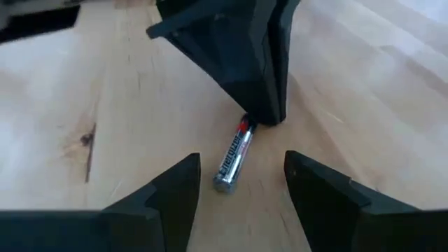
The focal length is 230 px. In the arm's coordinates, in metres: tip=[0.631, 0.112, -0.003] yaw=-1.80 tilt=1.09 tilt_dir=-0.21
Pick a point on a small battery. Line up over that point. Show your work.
Small battery: at (233, 160)
Spot straight below the gripper: (243, 174)
Gap right in the image ≈ -0.005 m
Gap up in the image ≈ 0.006 m
Image right, in the arm's axes = (cos(yaw), sin(yaw)) = (cos(-1.80), sin(-1.80)) = (-0.227, -0.974)
Image up, in the arm's axes = (-sin(yaw), cos(yaw)) = (0.974, -0.227)
Move = gap right * image right + gap up * image up = -0.005 * (-0.227, -0.974) + 0.006 * (0.974, -0.227) = (0.007, 0.004) m
New position = tip + move = (0.631, 0.112) + (0.007, 0.004) = (0.638, 0.116) m
Length of the move = sqrt(0.007^2 + 0.004^2) = 0.008 m
Lined up before the move (within 0.02 m)? 0.008 < 0.02, so yes
